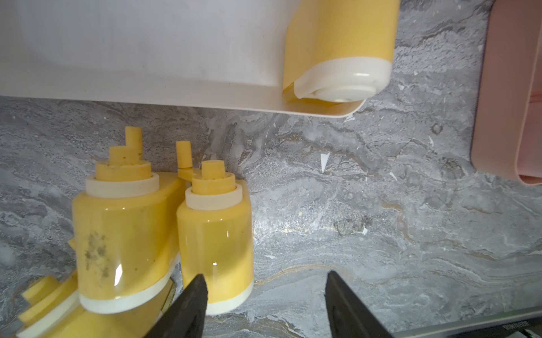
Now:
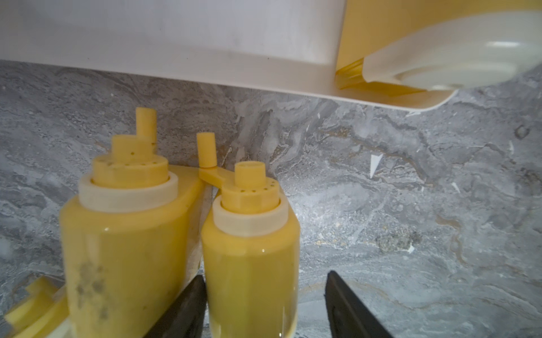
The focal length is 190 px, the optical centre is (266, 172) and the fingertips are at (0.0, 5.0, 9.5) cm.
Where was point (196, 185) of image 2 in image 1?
[176, 183]
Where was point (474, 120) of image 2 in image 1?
[398, 121]
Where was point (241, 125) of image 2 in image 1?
[212, 136]
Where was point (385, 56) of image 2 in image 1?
[303, 81]
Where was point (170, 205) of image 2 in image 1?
[154, 194]
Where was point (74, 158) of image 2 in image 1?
[72, 171]
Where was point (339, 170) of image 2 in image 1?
[296, 167]
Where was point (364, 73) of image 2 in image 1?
[295, 92]
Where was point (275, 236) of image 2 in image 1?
[231, 210]
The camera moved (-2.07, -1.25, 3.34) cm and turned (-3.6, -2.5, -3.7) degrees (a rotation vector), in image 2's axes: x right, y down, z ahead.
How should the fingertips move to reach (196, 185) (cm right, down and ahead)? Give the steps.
In image 1: (176, 183)
Lens distortion: small
Corrected for the turn = (176, 183) rotated by (3.6, 2.5, 3.7) degrees = (186, 166)
Shift in y = 166 - 185 = -19 px
Pixels from centre = 166 - 172 = -6 px
Depth = (focal length · move down - pixels from centre · move ahead) / shift = (190 · (-1.25) - (-6) · 3.34) / (-19) = (-237.5 - (-20.04)) / (-19) = -217.46 / (-19) = 11.4 cm
Right of the camera = (x - centre x) · depth / focal length = (196 - 266) · 11.4 / 190 = -4.2 cm
Down from the camera = (y - centre y) · depth / focal length = (185 - 172) · 11.4 / 190 = 0.8 cm
From the fingertips = (right, down, depth) - fingertips = (-4.2, 0.8, 11.4) - (0.0, 5.0, 9.5) = (-4.2, -4.2, 1.9) cm
Between the fingers? no
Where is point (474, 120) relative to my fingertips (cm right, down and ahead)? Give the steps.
In image 1: (398, 121)
Lens distortion: small
Corrected for the turn = (398, 121) rotated by (3.6, 2.5, 3.7) degrees = (417, 115)
Shift in x = 417 - 474 = -57 px
Pixels from centre = 417 - 266 = 151 px
Depth = (focal length · move right - pixels from centre · move ahead) / shift = (190 · (-2.07) - 151 · 3.34) / (-57) = (-393.3 - 504.34) / (-57) = -897.64 / (-57) = 15.7 cm
Right of the camera ≈ 17.2 cm
Down from the camera ≈ -4.1 cm
From the fingertips = (right, down, depth) - fingertips = (17.2, -4.1, 15.7) - (0.0, 5.0, 9.5) = (17.2, -9.1, 6.2) cm
Between the fingers? no
